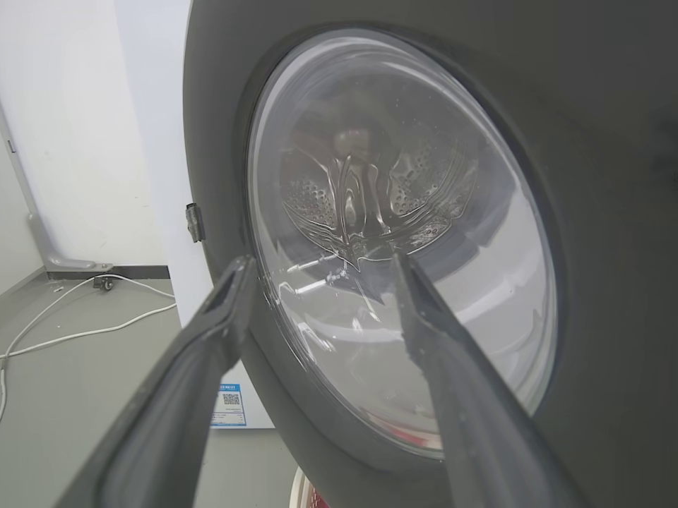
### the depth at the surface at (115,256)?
I'd estimate 1113 mm.

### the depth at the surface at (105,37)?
I'd estimate 814 mm.

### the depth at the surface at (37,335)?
I'd estimate 901 mm.

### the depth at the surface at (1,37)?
I'd estimate 800 mm.

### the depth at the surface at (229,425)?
I'd estimate 630 mm.

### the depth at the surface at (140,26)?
I'd estimate 342 mm.

